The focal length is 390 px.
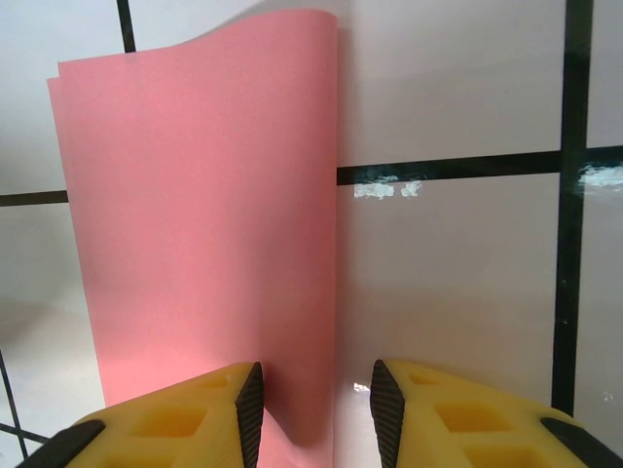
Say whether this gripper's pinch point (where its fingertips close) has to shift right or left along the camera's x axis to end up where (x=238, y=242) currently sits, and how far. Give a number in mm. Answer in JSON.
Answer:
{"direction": "left", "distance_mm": 20}

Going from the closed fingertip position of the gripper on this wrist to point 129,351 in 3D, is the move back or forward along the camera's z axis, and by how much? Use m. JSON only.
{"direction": "forward", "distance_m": 0.032}

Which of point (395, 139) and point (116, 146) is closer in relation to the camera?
point (395, 139)

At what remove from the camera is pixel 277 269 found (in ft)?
0.307

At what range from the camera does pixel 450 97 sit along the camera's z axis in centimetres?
7.4

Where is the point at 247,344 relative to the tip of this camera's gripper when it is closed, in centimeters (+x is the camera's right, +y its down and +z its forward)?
(-1.9, -0.6, 0.8)

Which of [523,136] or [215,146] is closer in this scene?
[523,136]

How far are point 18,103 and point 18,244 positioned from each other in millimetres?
50

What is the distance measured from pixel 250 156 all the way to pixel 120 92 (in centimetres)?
4.5

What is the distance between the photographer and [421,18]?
73 mm

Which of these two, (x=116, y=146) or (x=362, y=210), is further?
(x=116, y=146)

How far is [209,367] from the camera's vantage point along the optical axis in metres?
0.109

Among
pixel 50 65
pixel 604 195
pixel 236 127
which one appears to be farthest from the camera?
pixel 50 65

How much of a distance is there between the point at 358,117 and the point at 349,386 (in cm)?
6.5

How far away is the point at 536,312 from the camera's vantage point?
76 mm

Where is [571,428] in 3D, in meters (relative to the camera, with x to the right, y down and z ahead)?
(0.041, 0.030, 0.060)

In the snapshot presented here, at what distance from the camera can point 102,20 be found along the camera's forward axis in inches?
4.02

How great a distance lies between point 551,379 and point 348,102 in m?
0.071

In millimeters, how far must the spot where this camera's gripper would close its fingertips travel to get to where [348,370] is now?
8

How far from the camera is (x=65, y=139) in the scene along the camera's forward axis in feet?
0.384

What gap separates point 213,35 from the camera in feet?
0.295

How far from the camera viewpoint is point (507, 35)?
6.8cm

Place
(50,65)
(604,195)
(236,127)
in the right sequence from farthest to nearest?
(50,65)
(236,127)
(604,195)

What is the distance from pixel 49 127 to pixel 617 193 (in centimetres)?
14.8

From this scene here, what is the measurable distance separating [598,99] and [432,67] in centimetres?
2.9

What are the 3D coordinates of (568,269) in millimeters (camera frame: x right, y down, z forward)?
(49, 6, 72)

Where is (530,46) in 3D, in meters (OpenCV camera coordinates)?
(0.039, -0.034, 0.067)
